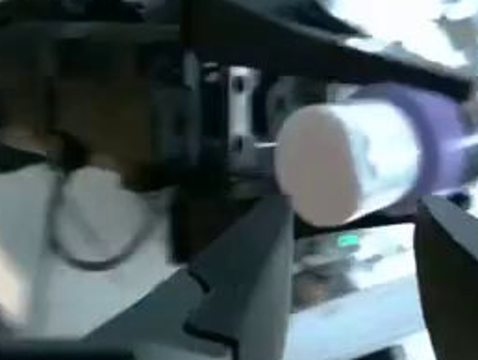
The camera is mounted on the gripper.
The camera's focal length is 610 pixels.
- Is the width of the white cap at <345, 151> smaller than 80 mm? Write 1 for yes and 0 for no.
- 1
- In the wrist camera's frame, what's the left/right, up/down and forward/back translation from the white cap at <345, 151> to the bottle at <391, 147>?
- right: 12 mm; up: 0 mm; forward: 7 mm
